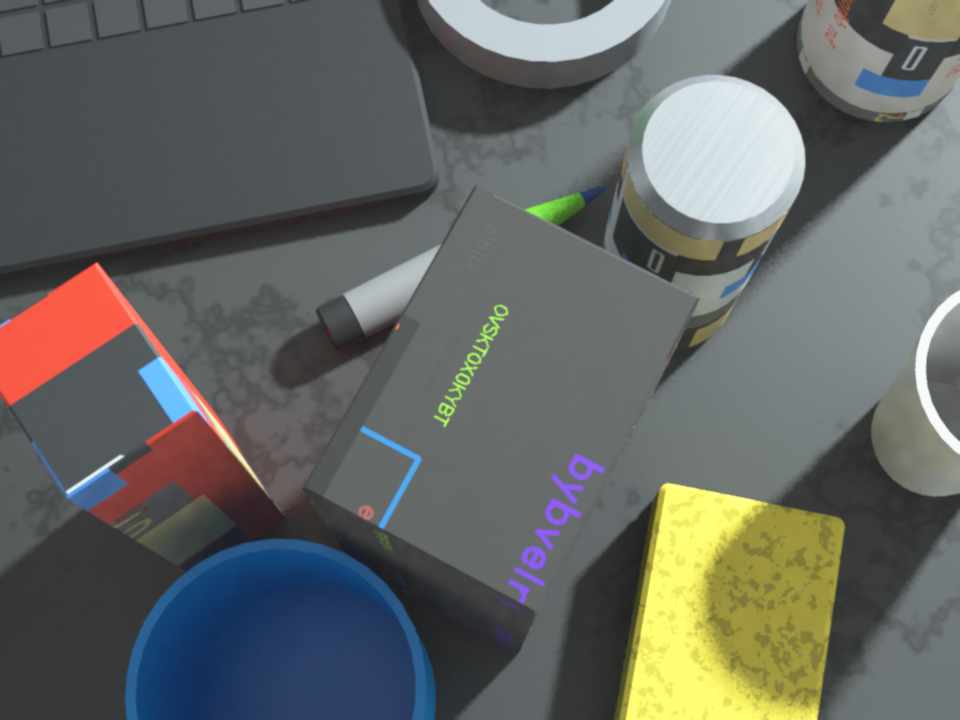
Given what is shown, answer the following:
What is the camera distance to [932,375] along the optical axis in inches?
21.73

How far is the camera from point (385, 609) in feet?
1.756

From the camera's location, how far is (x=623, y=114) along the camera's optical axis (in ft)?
1.935

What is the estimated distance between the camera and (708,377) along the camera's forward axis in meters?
0.563

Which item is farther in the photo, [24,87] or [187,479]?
[24,87]

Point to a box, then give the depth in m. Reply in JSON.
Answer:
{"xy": [496, 415], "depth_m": 0.392}

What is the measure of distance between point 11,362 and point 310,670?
198 millimetres

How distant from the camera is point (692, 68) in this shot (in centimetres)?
59.5

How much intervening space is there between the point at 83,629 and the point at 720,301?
25.5 centimetres

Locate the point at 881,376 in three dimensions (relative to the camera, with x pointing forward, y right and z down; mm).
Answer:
(563, 151, 6)

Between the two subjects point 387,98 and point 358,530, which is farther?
point 387,98

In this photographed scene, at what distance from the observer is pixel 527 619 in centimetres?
40.2

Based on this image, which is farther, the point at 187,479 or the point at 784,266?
the point at 784,266

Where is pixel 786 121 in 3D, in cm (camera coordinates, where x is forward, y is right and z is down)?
(44.5, 9.1, -7.1)

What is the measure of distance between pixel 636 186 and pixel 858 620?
197 millimetres

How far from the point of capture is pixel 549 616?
541mm

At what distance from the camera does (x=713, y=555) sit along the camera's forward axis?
51.6 centimetres

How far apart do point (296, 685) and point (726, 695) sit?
0.494ft
